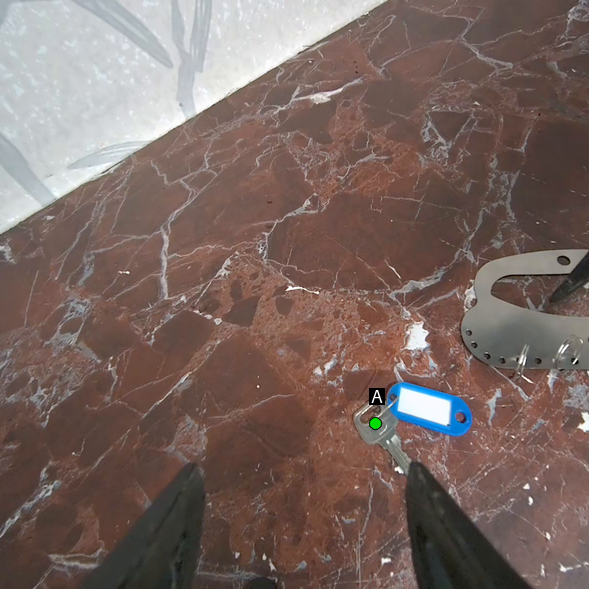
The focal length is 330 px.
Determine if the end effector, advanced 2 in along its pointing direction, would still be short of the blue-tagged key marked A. yes
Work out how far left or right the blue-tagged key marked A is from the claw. right 1.8 in
